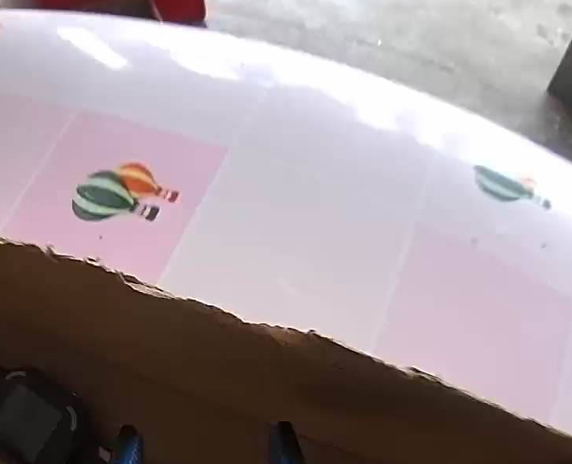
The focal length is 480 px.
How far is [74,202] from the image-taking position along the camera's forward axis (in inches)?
8.36

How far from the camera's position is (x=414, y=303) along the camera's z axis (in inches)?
7.78

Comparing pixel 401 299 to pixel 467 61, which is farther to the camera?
pixel 467 61

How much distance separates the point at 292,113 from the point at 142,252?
0.352 feet

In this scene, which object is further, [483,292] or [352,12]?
[352,12]

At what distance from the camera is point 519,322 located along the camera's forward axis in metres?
0.197

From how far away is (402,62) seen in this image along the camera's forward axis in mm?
1014

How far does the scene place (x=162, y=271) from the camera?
0.648 feet

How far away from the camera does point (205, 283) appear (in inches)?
7.71

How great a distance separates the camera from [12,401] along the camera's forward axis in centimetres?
15.6

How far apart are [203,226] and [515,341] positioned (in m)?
0.149

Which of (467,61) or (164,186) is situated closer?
(164,186)

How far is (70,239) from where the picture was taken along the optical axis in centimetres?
20.2

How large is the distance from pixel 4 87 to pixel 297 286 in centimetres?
21.8

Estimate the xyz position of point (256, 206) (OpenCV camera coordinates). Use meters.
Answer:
(-0.013, -0.011, 0.215)

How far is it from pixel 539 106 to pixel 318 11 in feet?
1.848

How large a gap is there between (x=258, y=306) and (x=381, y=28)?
3.449ft

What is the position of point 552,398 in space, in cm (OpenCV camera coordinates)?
(12.4, 6.7, 18.2)

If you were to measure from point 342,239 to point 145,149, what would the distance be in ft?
0.345

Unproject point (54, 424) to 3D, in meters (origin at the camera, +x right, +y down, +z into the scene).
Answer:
(-0.087, 0.071, 0.153)

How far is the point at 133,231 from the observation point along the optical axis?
0.206 metres
